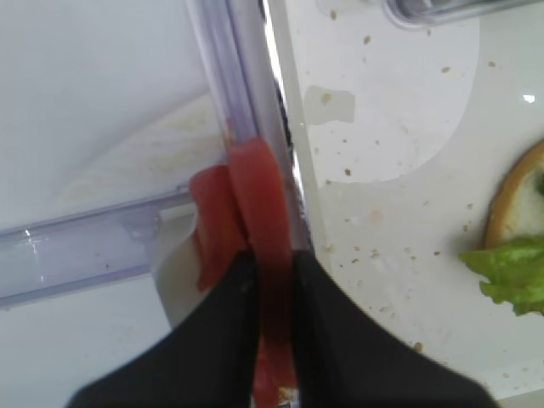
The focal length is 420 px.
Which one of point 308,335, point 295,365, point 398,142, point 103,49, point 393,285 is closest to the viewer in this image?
point 308,335

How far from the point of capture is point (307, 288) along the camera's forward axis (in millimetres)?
93

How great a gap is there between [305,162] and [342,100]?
1.12 inches

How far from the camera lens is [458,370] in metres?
0.226

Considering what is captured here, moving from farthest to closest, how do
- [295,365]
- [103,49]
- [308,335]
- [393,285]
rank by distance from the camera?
[393,285], [103,49], [295,365], [308,335]

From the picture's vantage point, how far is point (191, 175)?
170mm

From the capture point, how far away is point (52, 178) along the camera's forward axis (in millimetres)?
165

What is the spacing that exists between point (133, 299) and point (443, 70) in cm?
16.4

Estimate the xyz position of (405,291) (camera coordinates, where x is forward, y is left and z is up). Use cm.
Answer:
(20.2, -6.4, -5.1)

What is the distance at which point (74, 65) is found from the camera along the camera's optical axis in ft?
0.491

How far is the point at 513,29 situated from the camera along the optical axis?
0.516ft

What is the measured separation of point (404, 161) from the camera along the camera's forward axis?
0.573 ft

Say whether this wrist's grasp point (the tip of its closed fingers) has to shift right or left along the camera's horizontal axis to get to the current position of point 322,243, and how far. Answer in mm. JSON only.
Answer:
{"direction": "right", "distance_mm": 21}

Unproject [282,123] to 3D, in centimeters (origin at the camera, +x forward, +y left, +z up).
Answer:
(16.4, -0.4, 2.4)

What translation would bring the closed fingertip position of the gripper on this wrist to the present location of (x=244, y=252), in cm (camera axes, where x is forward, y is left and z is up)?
(-0.7, 0.9, 0.9)

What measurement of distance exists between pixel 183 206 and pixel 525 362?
0.669 ft

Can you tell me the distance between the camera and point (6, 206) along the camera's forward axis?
0.168m

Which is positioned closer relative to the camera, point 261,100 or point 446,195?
point 261,100

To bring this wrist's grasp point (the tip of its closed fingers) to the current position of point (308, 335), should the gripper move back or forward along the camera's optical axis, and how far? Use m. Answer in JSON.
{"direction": "back", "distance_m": 0.040}

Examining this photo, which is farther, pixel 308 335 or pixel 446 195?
pixel 446 195

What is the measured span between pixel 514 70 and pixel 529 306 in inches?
3.54

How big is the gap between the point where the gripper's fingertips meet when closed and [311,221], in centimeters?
6.3

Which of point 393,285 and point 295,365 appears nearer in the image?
point 295,365

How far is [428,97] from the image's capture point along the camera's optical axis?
0.165 m

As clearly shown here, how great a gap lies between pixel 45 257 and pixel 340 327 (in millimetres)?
149

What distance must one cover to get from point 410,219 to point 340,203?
0.034 m

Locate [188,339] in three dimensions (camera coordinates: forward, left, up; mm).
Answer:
(73, 15, -27)
